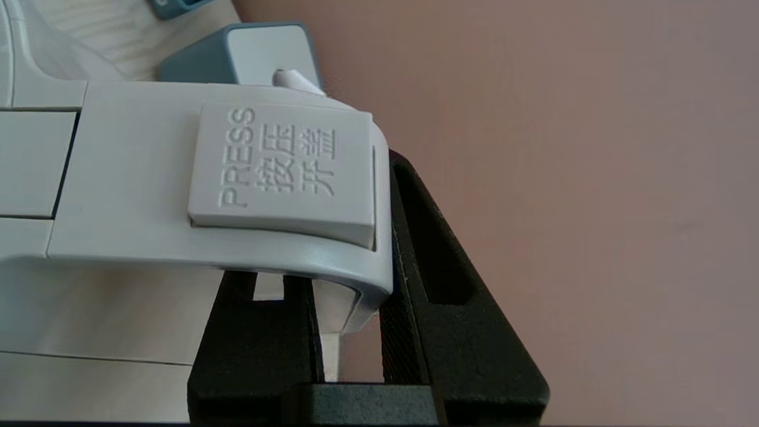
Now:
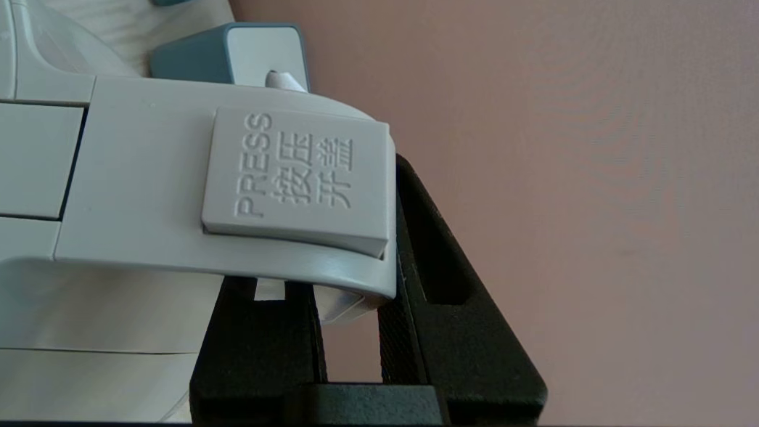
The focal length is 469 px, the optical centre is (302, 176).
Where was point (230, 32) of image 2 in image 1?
[230, 33]
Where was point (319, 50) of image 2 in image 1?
[330, 47]
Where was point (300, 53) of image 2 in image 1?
[308, 51]
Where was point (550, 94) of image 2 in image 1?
[577, 63]
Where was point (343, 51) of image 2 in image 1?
[354, 45]
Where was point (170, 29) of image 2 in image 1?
[177, 41]
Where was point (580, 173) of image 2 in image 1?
[621, 144]
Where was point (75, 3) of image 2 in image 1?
[79, 24]
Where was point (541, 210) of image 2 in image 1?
[583, 189]
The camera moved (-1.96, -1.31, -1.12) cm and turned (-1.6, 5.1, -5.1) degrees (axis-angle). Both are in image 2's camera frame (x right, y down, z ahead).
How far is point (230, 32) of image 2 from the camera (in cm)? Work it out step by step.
Match in image 1: (230, 33)
Lens distortion: small
Without the rotation = (230, 33) rotated by (1.6, -5.1, 5.1) degrees = (200, 8)
Shift in x = 200 - 230 = -30 px
Pixels from centre = 200 - 302 = -102 px
Depth = (focal length * move right - pixels from centre * move ahead) / shift = (469 * (-1.96) - (-102) * (-1.12)) / (-30) = (-919.24 - 114.24) / (-30) = -1033.48 / (-30) = 34.4 cm
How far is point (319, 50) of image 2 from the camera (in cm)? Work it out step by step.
Match in image 1: (330, 47)
Lens distortion: small
Without the rotation = (330, 47) rotated by (1.6, -5.1, 5.1) degrees = (300, 34)
Shift in x = 300 - 319 = -19 px
Pixels from centre = 300 - 302 = -2 px
Depth = (focal length * move right - pixels from centre * move ahead) / shift = (469 * (-1.96) - (-2) * (-1.12)) / (-19) = (-919.24 - 2.24) / (-19) = -921.48 / (-19) = 48.5 cm
